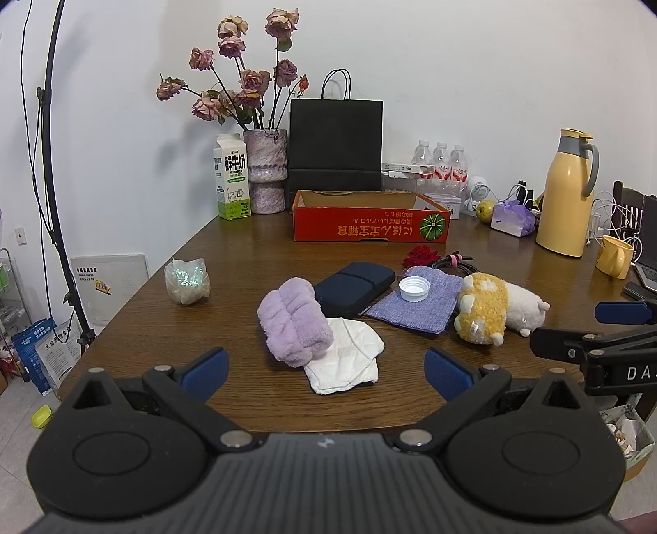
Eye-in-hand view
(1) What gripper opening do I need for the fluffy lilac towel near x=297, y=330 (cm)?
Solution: About 5 centimetres
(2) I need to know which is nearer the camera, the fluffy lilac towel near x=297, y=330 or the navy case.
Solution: The fluffy lilac towel
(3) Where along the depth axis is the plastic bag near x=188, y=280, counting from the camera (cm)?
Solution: About 35 centimetres
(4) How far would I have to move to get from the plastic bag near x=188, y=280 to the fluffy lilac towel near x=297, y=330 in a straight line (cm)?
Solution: About 18 centimetres
